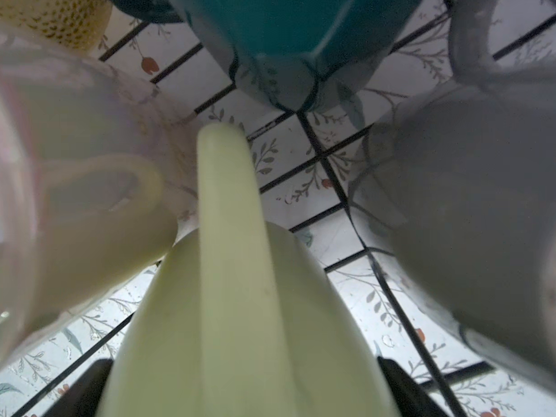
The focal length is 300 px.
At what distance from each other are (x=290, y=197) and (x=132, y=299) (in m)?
0.129

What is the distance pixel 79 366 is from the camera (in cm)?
21.6

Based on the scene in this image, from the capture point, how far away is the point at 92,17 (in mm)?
148

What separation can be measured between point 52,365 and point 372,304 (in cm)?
24.1

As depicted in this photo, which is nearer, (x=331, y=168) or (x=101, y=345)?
(x=331, y=168)

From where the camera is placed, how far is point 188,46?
0.176 meters

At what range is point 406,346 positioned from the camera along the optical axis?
0.631ft

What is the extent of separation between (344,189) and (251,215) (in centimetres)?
12.1

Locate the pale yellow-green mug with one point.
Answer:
(239,340)

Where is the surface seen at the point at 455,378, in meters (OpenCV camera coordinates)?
(0.103, 0.094, 0.192)

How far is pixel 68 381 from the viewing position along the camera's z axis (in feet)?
0.720

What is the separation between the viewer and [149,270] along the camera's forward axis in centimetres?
19.8

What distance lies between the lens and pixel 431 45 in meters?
0.167

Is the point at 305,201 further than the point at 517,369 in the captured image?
Yes

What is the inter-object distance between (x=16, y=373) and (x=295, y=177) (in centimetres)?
26.5

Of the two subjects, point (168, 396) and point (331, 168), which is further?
point (331, 168)

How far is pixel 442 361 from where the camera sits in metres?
0.192

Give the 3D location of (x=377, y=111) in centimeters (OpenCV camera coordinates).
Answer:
(5.4, -5.0, 17.4)
